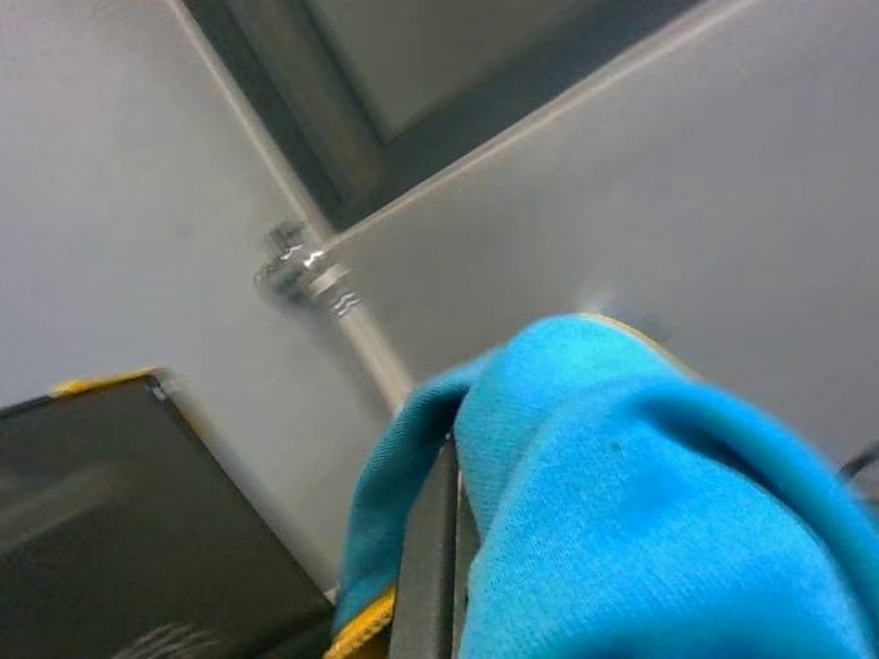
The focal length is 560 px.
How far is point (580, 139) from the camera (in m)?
0.511
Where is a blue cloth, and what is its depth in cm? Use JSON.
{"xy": [657, 522], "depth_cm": 6.0}
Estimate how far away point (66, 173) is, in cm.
48.8
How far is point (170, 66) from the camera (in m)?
0.587
